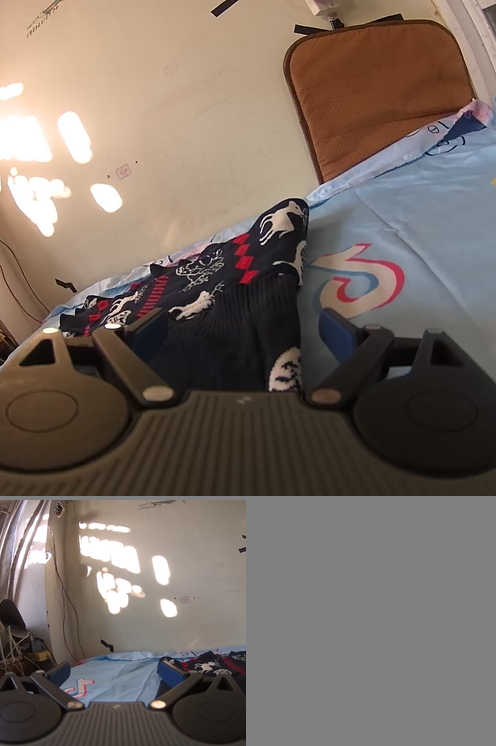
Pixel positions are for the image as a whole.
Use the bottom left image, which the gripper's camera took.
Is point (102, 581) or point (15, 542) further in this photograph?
point (15, 542)

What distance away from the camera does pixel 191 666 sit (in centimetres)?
30.2

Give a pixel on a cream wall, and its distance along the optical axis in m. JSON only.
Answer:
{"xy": [150, 595], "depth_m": 0.565}

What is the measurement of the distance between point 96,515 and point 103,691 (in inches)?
33.46

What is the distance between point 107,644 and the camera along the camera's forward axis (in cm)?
65.2

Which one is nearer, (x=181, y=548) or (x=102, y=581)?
(x=181, y=548)

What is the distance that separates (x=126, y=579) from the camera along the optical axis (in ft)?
1.965

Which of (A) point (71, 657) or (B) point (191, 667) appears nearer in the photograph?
(B) point (191, 667)

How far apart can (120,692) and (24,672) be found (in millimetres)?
432

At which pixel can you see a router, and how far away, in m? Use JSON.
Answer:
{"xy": [12, 659], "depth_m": 0.435}

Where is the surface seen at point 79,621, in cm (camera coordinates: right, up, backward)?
(-22.4, 0.7, -70.2)

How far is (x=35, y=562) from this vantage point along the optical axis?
2.016ft

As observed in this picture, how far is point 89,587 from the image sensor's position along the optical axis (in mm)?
670

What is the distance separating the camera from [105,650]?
658 millimetres

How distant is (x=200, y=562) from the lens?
1.551ft

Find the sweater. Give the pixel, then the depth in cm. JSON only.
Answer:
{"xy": [226, 666], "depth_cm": 24.7}

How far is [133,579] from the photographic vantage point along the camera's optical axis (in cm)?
58.6

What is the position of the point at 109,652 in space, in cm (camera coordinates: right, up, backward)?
(-6.4, -13.7, -65.0)

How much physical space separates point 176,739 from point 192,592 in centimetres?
55.4

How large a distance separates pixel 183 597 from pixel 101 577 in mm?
381
